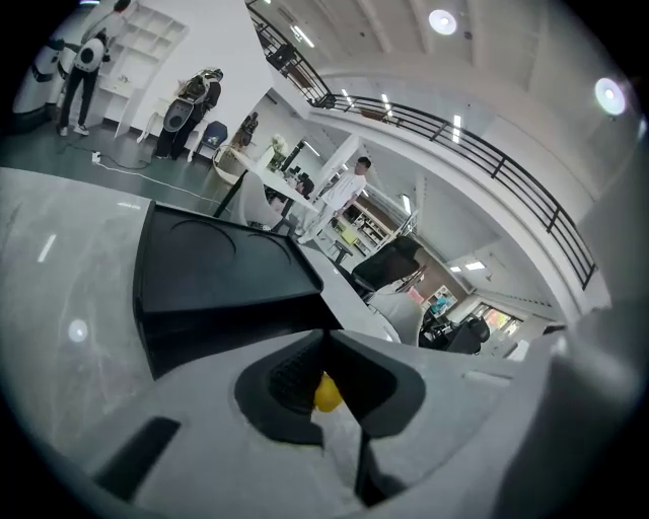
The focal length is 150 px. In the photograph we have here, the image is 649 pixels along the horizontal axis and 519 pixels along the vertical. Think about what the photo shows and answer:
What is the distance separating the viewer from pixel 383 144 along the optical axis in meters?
2.467

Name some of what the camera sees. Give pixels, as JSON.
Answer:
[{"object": "screwdriver", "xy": [327, 393]}]

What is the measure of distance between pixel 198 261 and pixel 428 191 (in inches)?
169.90

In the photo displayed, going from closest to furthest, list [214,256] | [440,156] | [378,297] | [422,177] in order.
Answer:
[214,256], [378,297], [440,156], [422,177]

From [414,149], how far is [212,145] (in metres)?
3.561

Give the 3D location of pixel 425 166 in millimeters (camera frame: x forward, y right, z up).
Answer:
(2049, 1658, 1470)

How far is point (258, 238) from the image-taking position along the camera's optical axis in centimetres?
24.8

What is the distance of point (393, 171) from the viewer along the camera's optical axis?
12.251 feet

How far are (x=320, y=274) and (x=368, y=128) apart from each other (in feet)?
12.045

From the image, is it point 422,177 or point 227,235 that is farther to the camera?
point 422,177

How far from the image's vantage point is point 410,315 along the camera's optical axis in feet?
3.404

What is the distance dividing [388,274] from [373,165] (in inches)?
175.49

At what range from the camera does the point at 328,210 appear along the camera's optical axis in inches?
91.48

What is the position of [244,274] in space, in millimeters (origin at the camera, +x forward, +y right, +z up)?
(176, -98, -23)

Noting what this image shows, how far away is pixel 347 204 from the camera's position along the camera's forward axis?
7.737 feet

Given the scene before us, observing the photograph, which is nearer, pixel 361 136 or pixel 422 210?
pixel 361 136

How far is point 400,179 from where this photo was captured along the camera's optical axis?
150.86 inches

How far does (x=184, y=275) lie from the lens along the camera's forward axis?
0.377 feet
